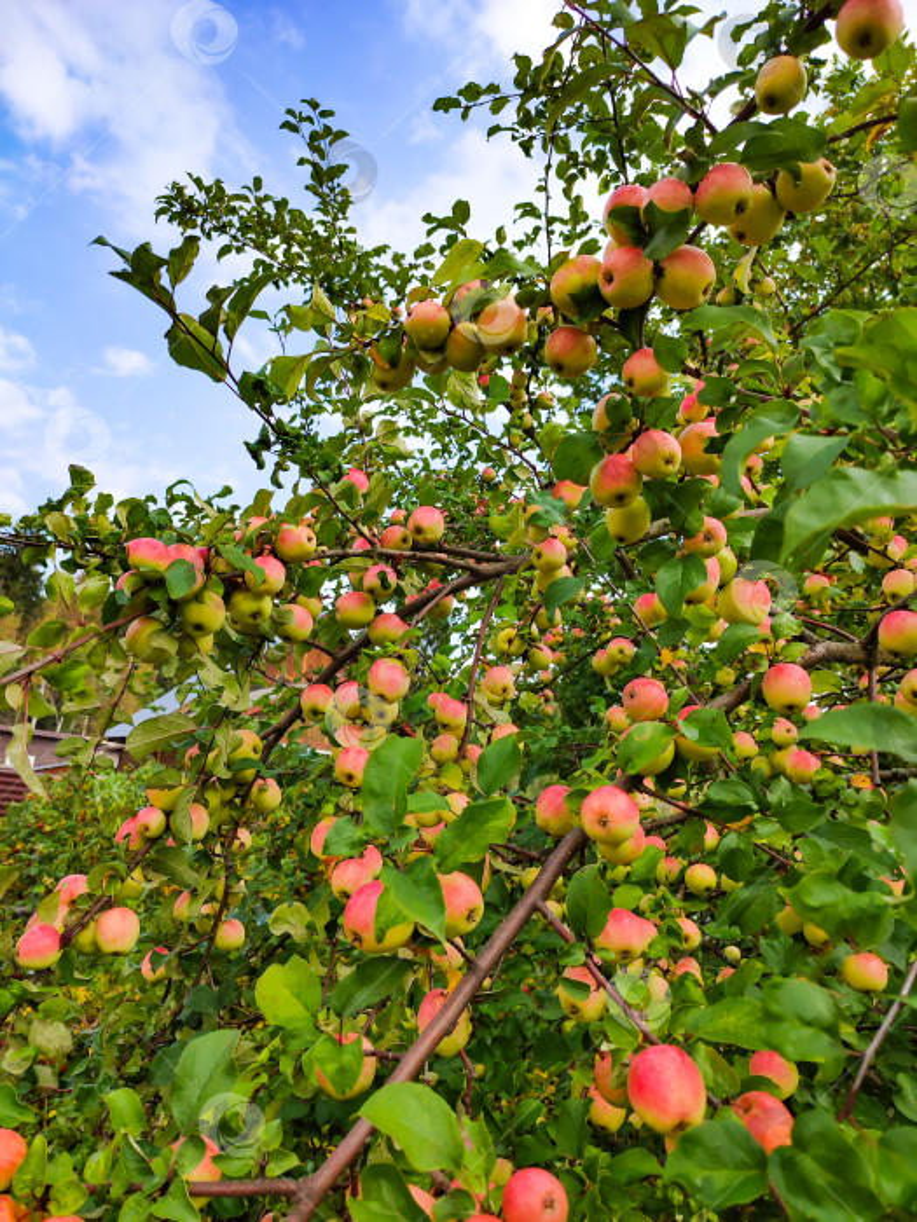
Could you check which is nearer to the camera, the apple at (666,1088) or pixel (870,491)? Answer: pixel (870,491)
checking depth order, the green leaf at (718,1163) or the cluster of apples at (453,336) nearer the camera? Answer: the green leaf
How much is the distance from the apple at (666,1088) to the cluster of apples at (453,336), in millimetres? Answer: approximately 589 mm
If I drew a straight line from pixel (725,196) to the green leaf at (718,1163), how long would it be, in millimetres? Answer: approximately 600 mm
